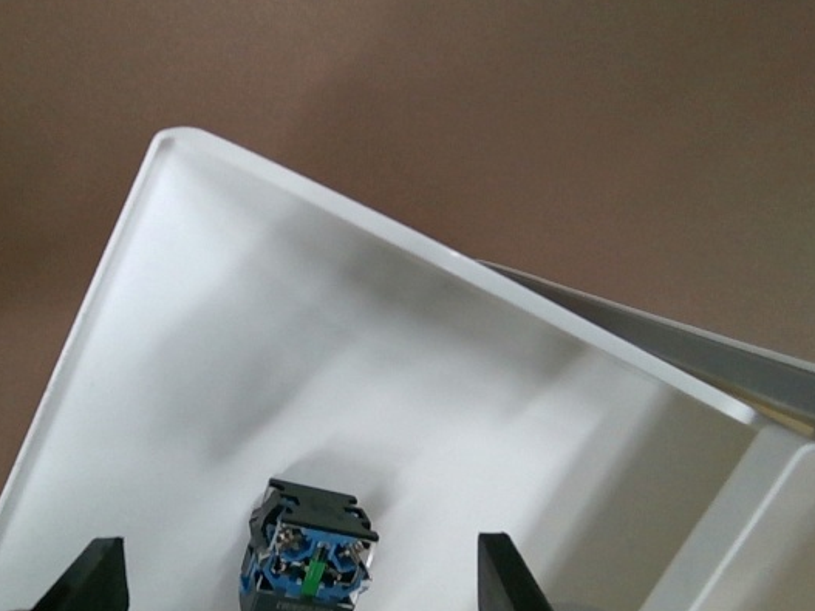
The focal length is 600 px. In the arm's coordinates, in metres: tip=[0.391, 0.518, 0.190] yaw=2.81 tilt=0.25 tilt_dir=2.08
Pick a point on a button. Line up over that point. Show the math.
Button: at (302, 588)
Going straight down, the gripper lands at: (280, 452)
Gap right in the picture ~ 0.002 m
Gap up in the picture ~ -0.031 m
Picture right, in the arm's axes = (cos(yaw), sin(yaw)) = (cos(2.81), sin(2.81)) = (-0.946, 0.326)
Picture up, in the arm's axes = (-sin(yaw), cos(yaw)) = (-0.326, -0.946)
Move = gap right * picture right + gap up * picture up = 0.002 * (-0.946, 0.326) + (-0.031) * (-0.326, -0.946) = (0.008, 0.030) m
Goal = tip + move = (0.391, 0.518) + (0.008, 0.030) = (0.399, 0.548) m
Length of the move = sqrt(0.008**2 + 0.030**2) = 0.031 m
Lined up before the move (within 0.02 m)? 0.031 >= 0.02, so no
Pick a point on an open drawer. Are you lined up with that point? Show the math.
Open drawer: at (152, 356)
Going straight down, the gripper lands at: (280, 452)
Gap right in the picture ~ -0.039 m
Gap up in the picture ~ 0.043 m
Picture right, in the arm's axes = (cos(yaw), sin(yaw)) = (cos(2.81), sin(2.81)) = (-0.946, 0.326)
Picture up, in the arm's axes = (-sin(yaw), cos(yaw)) = (-0.326, -0.946)
Move = gap right * picture right + gap up * picture up = -0.039 * (-0.946, 0.326) + 0.043 * (-0.326, -0.946) = (0.023, -0.053) m
Goal = tip + move = (0.391, 0.518) + (0.023, -0.053) = (0.414, 0.465) m
Length of the move = sqrt(0.023**2 + (-0.053)**2) = 0.058 m
Lined up (within 0.02 m)? 0.058 >= 0.02, so no
